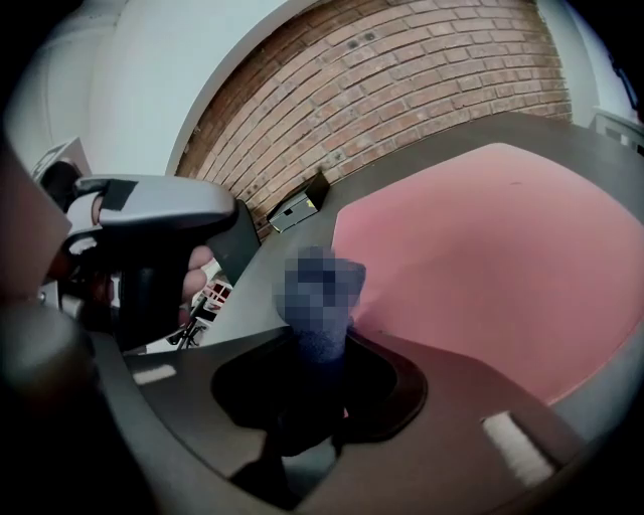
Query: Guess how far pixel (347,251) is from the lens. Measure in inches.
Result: ~9.6in
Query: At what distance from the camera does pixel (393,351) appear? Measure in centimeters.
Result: ~6.1cm
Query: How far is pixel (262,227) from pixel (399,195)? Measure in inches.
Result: ~33.2in
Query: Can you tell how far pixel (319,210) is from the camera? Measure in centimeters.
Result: ~48.9cm
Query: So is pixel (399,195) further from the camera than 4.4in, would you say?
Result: Yes
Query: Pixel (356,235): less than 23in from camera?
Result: Yes
